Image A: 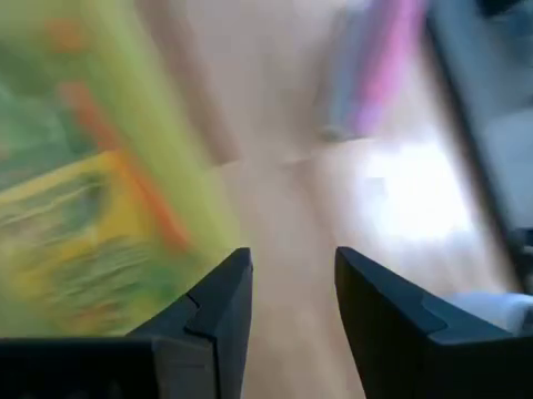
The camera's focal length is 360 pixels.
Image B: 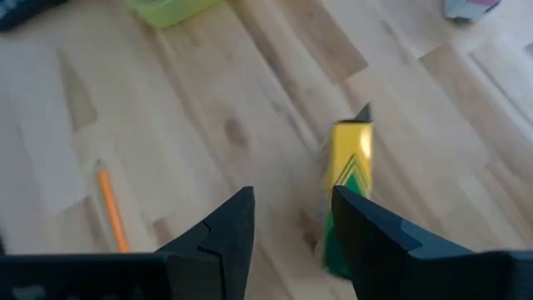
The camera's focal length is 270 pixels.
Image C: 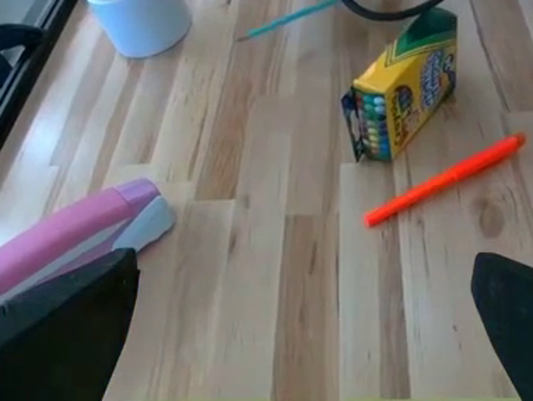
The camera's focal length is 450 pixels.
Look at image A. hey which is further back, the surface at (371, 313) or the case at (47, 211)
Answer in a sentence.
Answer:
Comparing how far the surface at (371, 313) and the case at (47, 211) are from the camera, the farther is the case at (47, 211).
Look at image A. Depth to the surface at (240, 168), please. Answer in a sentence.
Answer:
The camera's distance to the surface at (240, 168) comes out to 0.272 metres.
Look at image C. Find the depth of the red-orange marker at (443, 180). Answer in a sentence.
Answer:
The camera's distance to the red-orange marker at (443, 180) comes out to 0.350 metres.
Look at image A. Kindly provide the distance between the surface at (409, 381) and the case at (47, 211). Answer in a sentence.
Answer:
The Euclidean distance from the surface at (409, 381) to the case at (47, 211) measures 0.210 metres.
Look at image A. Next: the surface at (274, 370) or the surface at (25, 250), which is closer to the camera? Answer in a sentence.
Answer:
Between the surface at (274, 370) and the surface at (25, 250), the one closer to the camera is the surface at (25, 250).
